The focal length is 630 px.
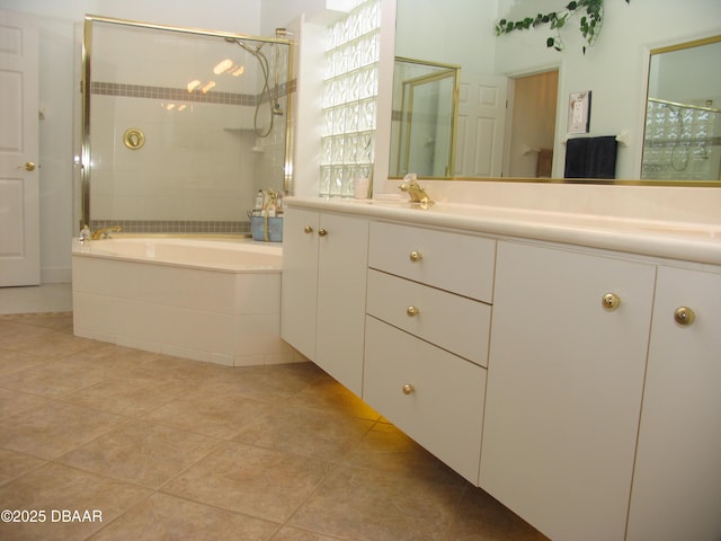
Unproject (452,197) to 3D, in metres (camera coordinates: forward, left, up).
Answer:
(2.35, -0.34, 0.27)

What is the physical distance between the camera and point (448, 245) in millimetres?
1539

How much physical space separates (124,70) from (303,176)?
1.28 m

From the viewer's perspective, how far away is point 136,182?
3875mm

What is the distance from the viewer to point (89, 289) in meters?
3.12

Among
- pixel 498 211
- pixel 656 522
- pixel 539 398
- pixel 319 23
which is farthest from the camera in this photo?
pixel 319 23

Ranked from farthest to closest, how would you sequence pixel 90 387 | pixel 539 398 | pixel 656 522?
pixel 90 387, pixel 539 398, pixel 656 522

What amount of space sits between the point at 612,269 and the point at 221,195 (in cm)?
330

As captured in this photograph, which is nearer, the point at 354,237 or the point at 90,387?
the point at 354,237

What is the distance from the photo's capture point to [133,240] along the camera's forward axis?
144 inches

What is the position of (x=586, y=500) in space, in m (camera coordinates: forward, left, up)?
(1.14, -0.41, -0.42)

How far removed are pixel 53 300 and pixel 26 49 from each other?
1622 millimetres

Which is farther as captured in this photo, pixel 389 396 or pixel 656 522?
pixel 389 396

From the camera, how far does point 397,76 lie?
2711 millimetres

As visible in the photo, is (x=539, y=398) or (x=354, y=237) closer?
(x=539, y=398)

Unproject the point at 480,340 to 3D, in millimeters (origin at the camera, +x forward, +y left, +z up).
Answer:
(1423, -272, -160)

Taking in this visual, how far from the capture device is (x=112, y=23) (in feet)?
12.2

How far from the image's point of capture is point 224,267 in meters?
2.78

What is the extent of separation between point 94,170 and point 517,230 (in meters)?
3.17

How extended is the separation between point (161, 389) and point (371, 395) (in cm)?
97

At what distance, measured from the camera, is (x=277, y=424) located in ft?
7.11

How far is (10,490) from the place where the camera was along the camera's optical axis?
5.31ft

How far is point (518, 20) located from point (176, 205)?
2.60 meters
